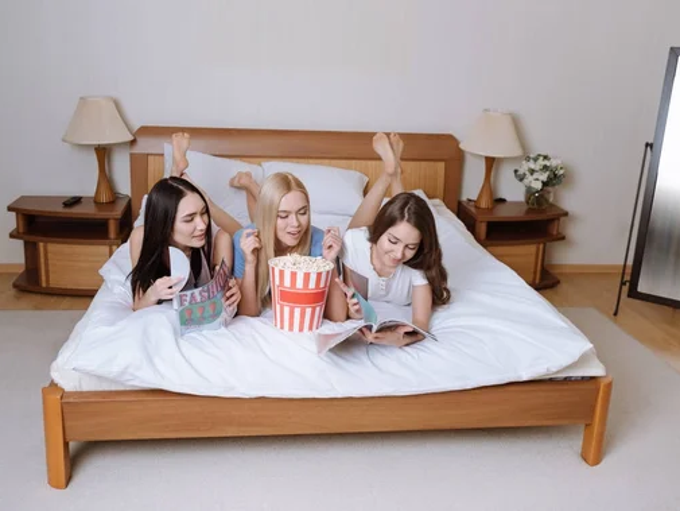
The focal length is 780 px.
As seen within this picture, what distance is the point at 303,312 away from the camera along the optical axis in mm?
2233

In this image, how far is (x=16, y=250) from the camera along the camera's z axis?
160 inches

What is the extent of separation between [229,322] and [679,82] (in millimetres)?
2359

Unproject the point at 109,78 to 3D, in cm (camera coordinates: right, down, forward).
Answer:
(-112, -86, 385)

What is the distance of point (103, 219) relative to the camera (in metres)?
3.91

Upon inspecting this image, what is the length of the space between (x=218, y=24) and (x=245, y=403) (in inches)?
89.1

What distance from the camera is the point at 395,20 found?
3936 millimetres

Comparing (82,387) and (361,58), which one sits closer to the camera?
(82,387)

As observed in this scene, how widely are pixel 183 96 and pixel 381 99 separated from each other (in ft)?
3.27

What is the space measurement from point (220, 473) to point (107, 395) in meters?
0.41

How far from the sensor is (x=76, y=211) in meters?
3.65

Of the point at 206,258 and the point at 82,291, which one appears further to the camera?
the point at 82,291

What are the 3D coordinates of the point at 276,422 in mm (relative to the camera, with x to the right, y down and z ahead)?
(-179, 474, 2229)

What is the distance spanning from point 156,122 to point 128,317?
1.85 metres

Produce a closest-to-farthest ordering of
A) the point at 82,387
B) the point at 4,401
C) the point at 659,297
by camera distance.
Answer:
1. the point at 82,387
2. the point at 4,401
3. the point at 659,297

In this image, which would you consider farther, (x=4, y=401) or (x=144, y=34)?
(x=144, y=34)

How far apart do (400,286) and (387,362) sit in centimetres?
33

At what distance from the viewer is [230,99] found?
12.9ft

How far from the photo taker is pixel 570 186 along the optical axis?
4339 mm

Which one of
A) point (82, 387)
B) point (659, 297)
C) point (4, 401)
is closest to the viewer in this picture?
point (82, 387)

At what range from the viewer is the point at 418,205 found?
90.9 inches

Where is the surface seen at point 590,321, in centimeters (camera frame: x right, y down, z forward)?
(118, 31, 366)

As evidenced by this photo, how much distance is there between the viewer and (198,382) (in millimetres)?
2140
